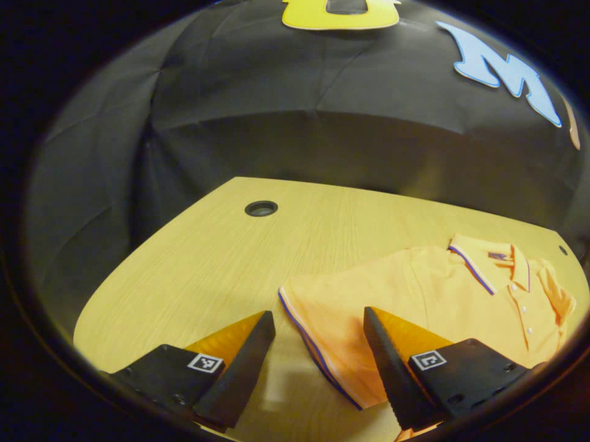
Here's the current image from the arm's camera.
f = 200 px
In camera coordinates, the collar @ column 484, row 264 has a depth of 17.2 cm.
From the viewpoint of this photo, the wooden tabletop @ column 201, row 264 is 21.7 cm away.
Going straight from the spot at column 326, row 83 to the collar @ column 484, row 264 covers 46.9 cm.
